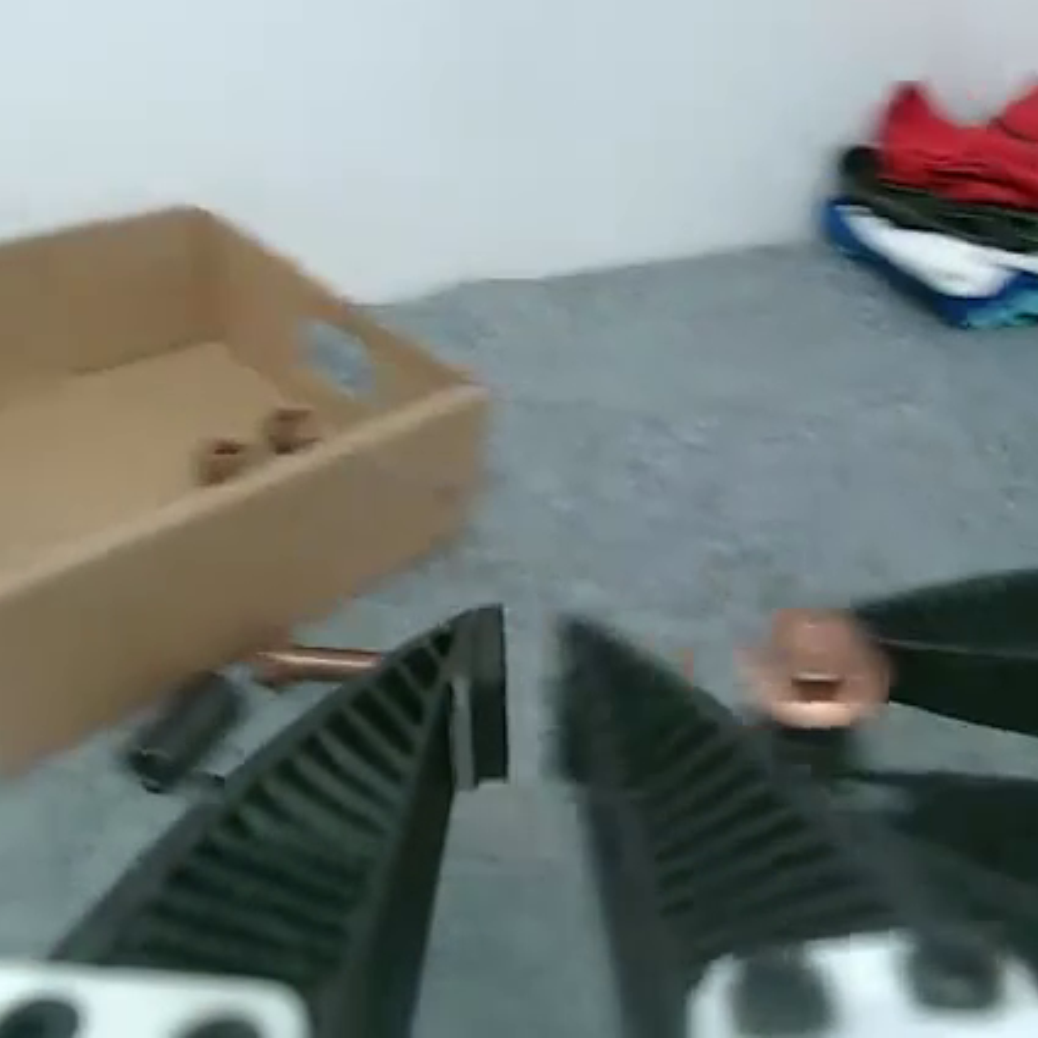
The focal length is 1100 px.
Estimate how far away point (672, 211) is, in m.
0.67
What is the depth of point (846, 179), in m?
0.70
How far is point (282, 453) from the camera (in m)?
0.45
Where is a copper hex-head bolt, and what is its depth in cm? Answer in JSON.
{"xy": [816, 672], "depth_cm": 17.3}
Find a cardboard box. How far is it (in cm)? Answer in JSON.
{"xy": [8, 404], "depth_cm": 45.6}
